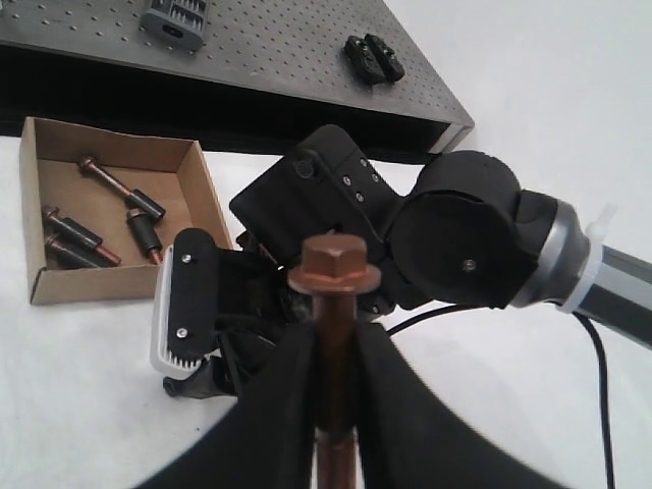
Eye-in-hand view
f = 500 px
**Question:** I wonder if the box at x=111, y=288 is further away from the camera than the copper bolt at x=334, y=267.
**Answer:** Yep.

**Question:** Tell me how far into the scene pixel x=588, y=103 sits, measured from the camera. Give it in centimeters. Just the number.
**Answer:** 78.3

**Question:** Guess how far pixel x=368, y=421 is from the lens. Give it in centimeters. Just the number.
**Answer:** 9.1

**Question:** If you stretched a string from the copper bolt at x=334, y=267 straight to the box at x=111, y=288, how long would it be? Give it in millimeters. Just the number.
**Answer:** 339

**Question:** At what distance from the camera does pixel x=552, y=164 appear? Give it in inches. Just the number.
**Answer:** 32.7

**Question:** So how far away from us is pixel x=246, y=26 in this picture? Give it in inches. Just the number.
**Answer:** 27.4

